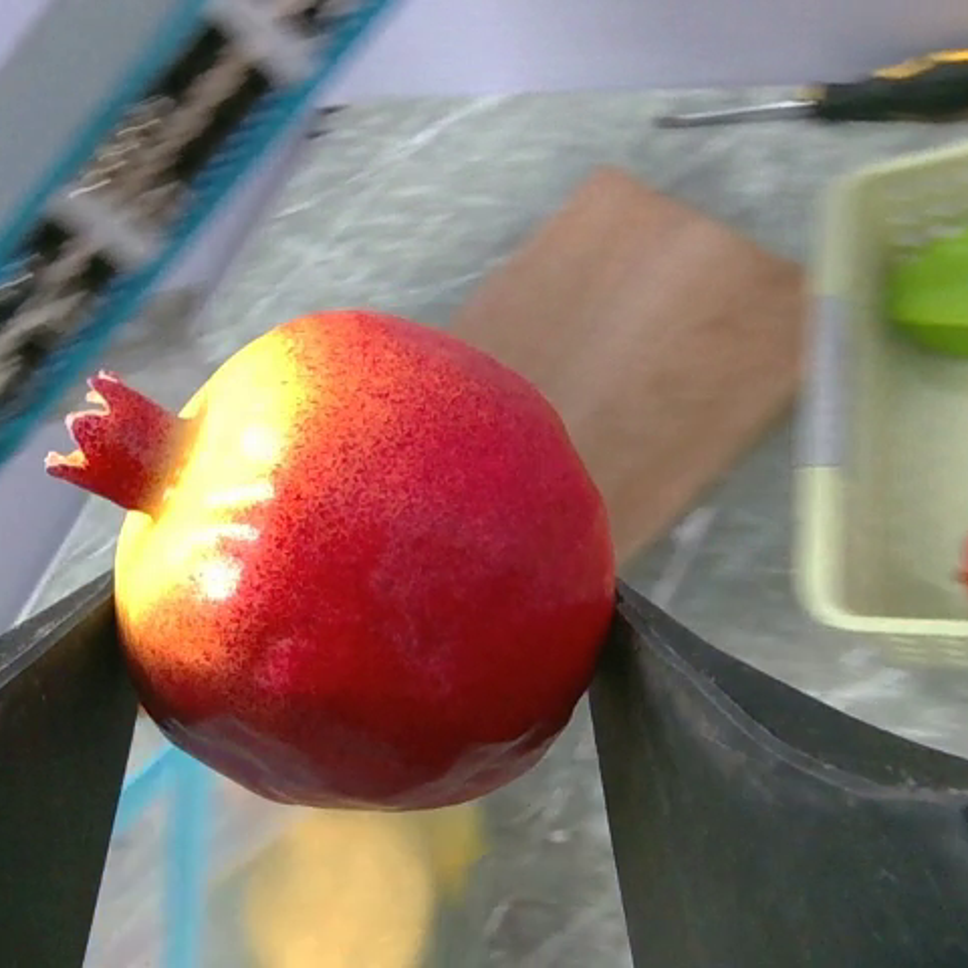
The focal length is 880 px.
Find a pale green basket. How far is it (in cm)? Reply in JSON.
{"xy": [952, 444], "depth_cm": 38.6}
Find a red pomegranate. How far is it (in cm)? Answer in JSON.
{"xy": [370, 565], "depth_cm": 10.1}
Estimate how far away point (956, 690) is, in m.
0.348
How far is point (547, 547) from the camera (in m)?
0.109
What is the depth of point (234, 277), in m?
0.795
